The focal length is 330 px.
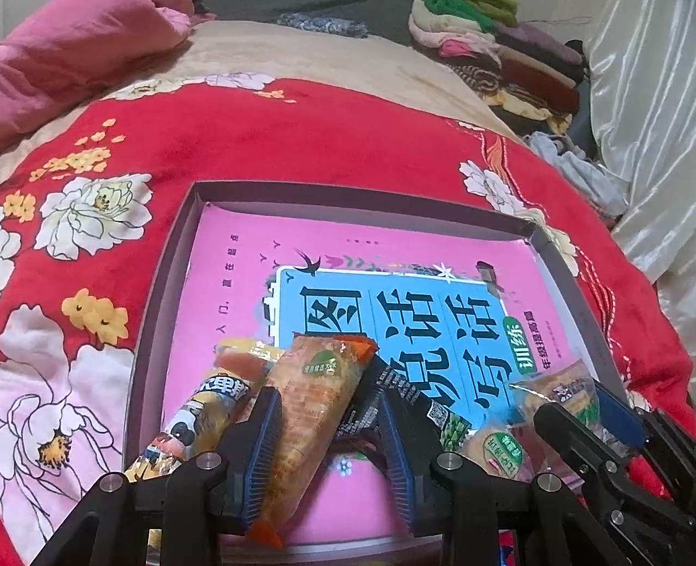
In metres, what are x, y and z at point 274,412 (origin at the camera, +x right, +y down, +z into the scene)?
(-0.022, 0.039, 0.095)

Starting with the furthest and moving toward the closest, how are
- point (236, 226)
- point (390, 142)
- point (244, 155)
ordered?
1. point (390, 142)
2. point (244, 155)
3. point (236, 226)

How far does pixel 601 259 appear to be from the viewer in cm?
32.8

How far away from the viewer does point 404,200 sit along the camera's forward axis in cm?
25.6

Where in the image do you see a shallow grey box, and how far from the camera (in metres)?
(160, 286), 0.158 metres

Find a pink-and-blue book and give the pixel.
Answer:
(253, 264)

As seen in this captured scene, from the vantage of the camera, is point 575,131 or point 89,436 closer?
point 89,436

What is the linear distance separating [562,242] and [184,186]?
39.2cm

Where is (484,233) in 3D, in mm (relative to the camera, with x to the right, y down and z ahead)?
(122, -45, 281)

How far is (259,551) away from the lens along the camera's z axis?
99 millimetres

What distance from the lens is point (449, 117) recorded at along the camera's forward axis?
0.573 meters

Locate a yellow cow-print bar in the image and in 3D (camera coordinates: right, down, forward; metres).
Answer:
[201,417], at (-0.054, 0.049, 0.109)

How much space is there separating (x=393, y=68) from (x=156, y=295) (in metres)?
0.927

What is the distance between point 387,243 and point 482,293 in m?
0.082

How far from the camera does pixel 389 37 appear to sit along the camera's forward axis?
1.470 metres

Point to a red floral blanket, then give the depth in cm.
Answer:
(242, 129), 33.2 cm

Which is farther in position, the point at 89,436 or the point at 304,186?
the point at 304,186

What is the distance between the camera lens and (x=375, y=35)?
4.793ft

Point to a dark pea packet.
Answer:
(412,397)

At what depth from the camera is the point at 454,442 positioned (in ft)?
0.474

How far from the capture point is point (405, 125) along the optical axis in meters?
0.442

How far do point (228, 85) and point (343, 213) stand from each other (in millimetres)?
339

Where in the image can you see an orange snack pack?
[310, 421]
